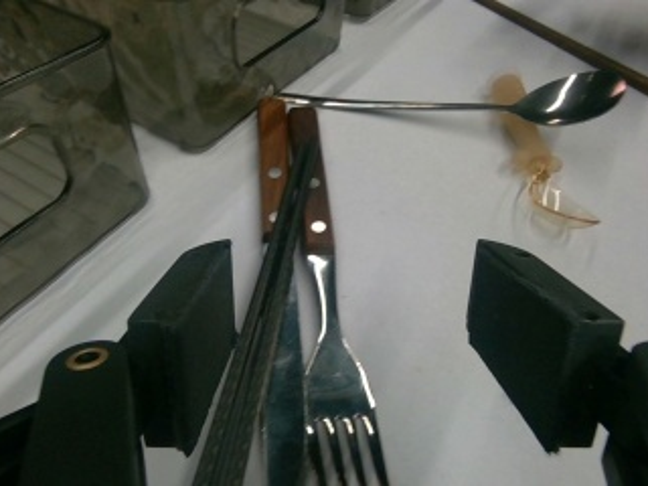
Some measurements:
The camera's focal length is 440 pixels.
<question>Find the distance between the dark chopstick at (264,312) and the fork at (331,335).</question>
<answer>2.6 centimetres.</answer>
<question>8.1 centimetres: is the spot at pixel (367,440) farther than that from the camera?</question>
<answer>Yep.</answer>
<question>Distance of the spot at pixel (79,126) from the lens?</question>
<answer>14.9 centimetres.</answer>
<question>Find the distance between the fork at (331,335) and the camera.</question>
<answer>16.4 centimetres.</answer>
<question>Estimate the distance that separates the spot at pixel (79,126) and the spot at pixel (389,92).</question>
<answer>18.7 centimetres.</answer>
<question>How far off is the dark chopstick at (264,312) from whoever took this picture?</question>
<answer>16.1 centimetres.</answer>
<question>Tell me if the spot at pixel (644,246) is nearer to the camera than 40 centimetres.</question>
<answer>Yep.</answer>
